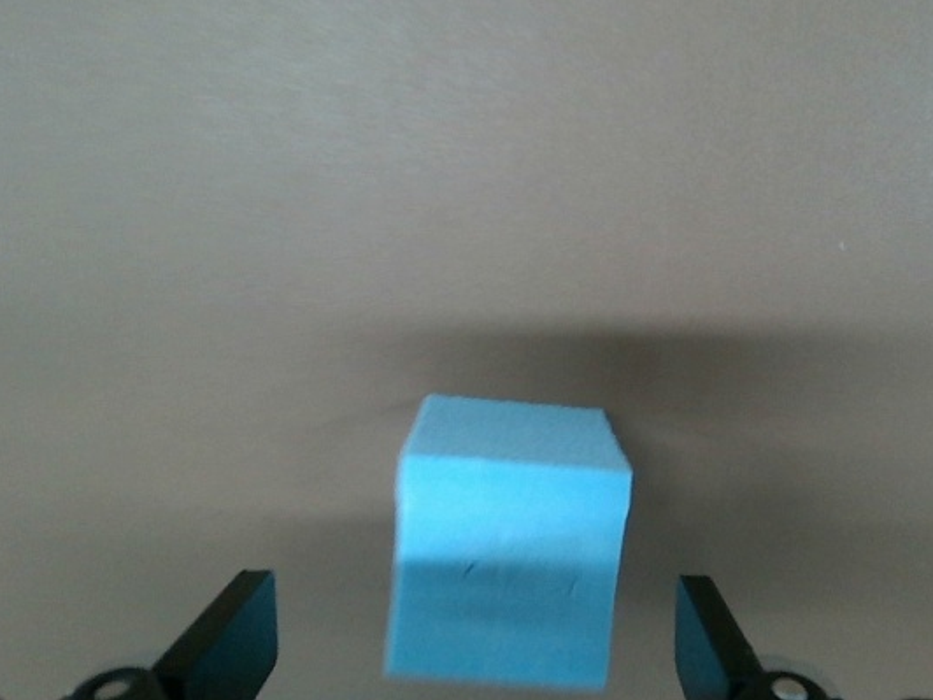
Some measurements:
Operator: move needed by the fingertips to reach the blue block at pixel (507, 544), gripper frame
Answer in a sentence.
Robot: The blue block at pixel (507, 544) is 0.7 cm to the right, 1.4 cm up and 0.8 cm back.
